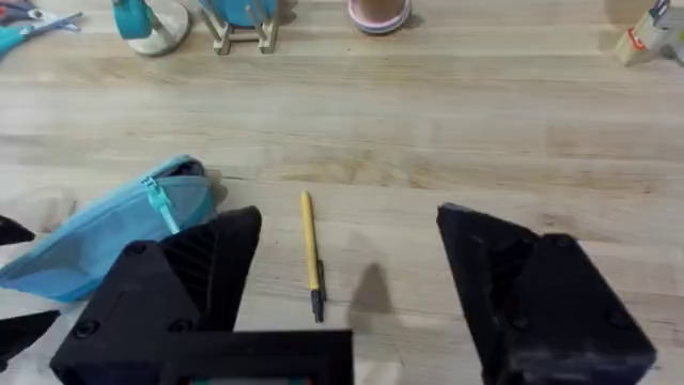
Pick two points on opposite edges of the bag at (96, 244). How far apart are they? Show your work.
Actual size ≈ 22.8 cm
Edges: (24, 292), (204, 175)
Size in the image = √((204 − 24)² + (292 − 175)²) = 215 px
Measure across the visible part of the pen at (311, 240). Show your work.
Actual size ≈ 14.5 cm
Edges: (307, 191), (320, 322)
Size in the image = √((320 − 307)² + (322 − 191)²) = 132 px
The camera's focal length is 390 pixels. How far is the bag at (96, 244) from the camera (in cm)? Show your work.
Depth = focal length × actual size / size in the image = 390 × 22.8 / 215 = 41.4 cm
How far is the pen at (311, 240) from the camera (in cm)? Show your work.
Depth = focal length × actual size / size in the image = 390 × 14.5 / 132 = 42.8 cm
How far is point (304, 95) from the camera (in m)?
0.512
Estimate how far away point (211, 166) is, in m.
0.497
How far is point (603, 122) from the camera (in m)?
0.434
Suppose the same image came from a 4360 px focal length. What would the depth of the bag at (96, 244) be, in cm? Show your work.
Depth = focal length × actual size / size in the image = 4360 × 22.8 / 215 = 462.4 cm
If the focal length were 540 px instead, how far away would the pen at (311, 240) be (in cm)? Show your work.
Depth = focal length × actual size / size in the image = 540 × 14.5 / 132 = 59.3 cm
